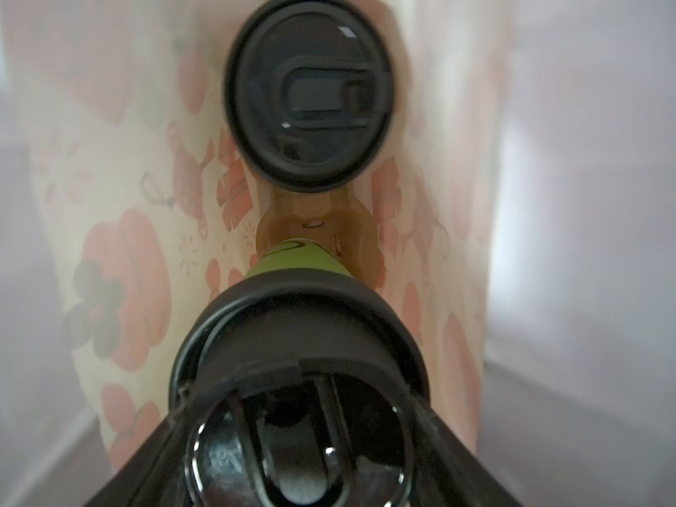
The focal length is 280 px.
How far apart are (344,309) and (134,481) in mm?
63

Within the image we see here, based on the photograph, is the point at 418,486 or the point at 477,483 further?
the point at 418,486

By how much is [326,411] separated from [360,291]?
1.32 inches

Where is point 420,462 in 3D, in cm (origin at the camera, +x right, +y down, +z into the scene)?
(2.1, 5.2, 8.3)

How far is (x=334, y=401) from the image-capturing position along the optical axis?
7.8cm

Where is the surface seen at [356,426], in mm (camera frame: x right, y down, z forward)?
(4, 45, 83)

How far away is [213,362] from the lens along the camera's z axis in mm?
77

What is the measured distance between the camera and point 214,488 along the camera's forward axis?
2.95 inches

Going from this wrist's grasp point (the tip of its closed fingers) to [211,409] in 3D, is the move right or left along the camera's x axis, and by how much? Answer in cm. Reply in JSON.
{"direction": "left", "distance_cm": 1.9}

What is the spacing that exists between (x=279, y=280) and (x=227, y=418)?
0.038m

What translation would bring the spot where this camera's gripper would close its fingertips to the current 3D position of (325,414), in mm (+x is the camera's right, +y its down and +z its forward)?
(10, -6, -18)

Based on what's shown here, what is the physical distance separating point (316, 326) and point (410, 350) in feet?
0.109

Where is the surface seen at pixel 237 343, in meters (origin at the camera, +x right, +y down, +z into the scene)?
(-0.029, 0.024, 0.079)

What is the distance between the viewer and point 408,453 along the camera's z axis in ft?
0.274

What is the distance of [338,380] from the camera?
0.262ft

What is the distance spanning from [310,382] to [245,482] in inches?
1.29

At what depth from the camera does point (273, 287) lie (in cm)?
8.7

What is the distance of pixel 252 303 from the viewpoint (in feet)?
0.284

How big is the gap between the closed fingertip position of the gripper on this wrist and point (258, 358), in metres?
0.031

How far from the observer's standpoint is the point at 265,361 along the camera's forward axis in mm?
72

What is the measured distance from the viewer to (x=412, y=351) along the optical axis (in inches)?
3.80

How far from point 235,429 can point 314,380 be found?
0.98 inches
